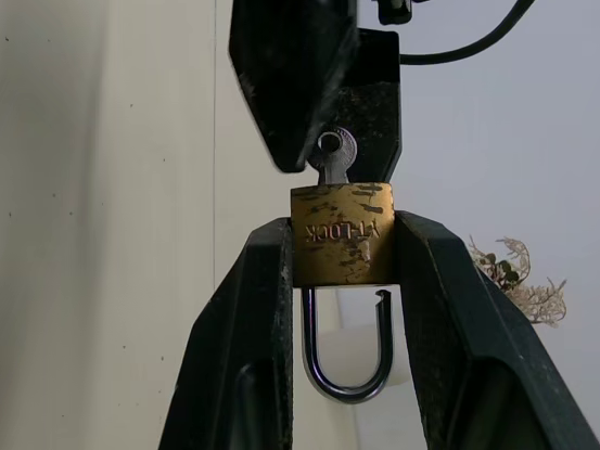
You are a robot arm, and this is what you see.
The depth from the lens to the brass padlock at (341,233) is 9.4 cm.
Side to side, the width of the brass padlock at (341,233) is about 2.2 cm.
